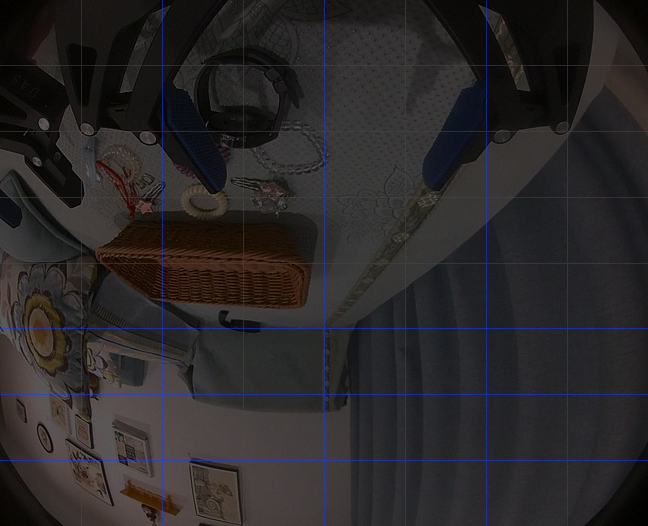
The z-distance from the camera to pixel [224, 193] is 24.1 centimeters.
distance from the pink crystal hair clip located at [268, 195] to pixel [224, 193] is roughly 5.4 centimeters
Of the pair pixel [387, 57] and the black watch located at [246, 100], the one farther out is the black watch located at [246, 100].
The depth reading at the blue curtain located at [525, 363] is 28.3 centimeters.
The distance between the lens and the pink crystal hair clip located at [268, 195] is 22.9 centimeters.
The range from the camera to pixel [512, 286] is 34.2 centimeters.
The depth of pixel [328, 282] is 49.7 centimeters.
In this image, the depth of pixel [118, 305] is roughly 50.2 centimeters.
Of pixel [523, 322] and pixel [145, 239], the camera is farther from pixel [523, 322].
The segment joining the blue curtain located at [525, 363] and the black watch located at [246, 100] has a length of 50.4 centimeters.
